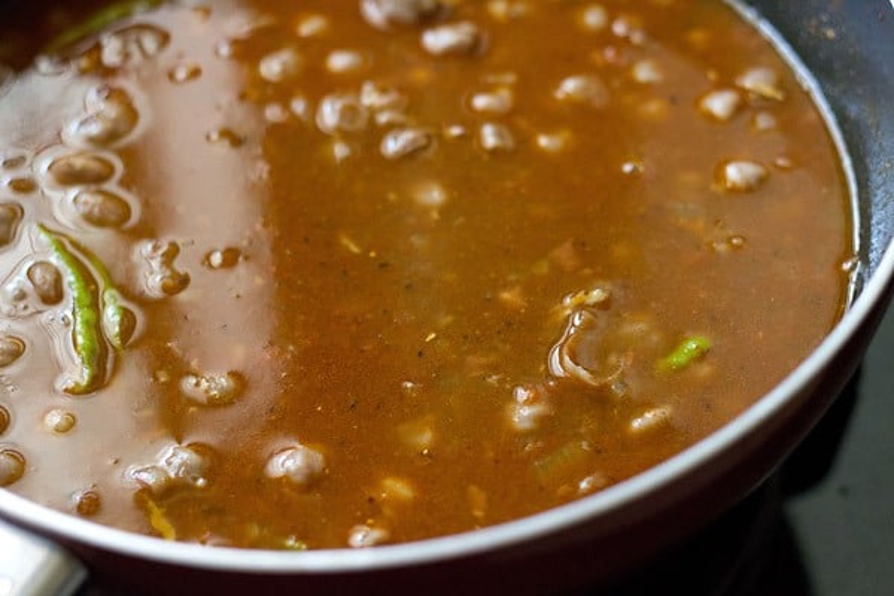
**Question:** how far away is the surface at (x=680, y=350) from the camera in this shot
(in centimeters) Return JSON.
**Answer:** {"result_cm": 47.5}

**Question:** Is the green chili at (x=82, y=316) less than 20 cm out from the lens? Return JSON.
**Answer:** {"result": false}

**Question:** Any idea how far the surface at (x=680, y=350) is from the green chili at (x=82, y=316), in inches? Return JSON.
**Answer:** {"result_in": 6.3}

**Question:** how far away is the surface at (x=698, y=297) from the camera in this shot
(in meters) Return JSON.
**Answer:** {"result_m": 0.487}

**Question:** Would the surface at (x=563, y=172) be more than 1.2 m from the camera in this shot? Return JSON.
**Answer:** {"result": false}

